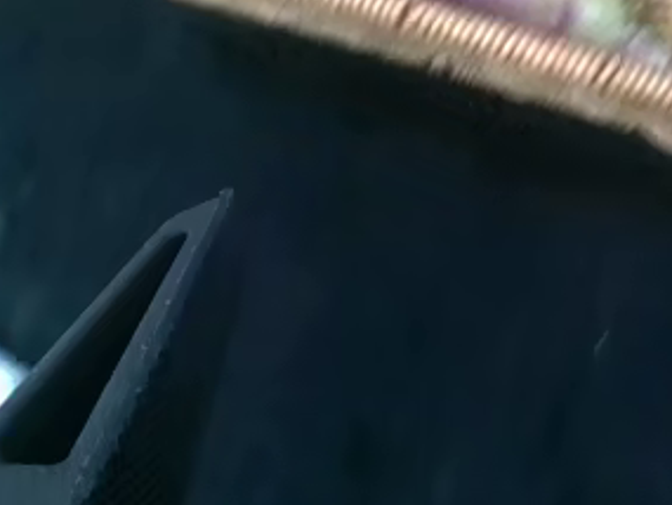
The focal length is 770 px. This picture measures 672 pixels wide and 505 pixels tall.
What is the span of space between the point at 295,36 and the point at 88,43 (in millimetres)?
85

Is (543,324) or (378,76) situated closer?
(543,324)

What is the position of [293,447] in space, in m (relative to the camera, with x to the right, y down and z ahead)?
(-0.014, 0.072, 0.287)

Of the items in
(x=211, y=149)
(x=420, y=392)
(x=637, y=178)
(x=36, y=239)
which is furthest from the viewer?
(x=36, y=239)

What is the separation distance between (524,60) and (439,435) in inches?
5.39

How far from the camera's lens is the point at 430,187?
0.272 meters

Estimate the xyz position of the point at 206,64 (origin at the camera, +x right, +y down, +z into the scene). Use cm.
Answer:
(-4.7, -7.0, 30.0)

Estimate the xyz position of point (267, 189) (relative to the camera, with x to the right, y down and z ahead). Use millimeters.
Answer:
(-24, -23, 292)

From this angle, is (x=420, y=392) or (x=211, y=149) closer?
(x=420, y=392)

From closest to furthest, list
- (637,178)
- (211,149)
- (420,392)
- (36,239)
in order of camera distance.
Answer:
(637,178)
(420,392)
(211,149)
(36,239)

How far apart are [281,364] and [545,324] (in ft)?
0.322

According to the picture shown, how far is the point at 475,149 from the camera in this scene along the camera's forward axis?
26.7cm

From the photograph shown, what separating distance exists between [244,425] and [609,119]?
17.3 centimetres

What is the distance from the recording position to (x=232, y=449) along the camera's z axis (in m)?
0.295

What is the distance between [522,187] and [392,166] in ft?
0.155

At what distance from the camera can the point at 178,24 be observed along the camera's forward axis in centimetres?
30.5

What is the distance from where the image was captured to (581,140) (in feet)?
0.838

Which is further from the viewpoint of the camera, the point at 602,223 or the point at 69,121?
the point at 69,121

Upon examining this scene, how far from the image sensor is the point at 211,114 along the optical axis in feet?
0.983

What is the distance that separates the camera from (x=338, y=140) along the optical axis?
283 mm

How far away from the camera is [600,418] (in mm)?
251

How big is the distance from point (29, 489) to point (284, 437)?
214 mm

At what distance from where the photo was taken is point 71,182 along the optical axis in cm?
31.8
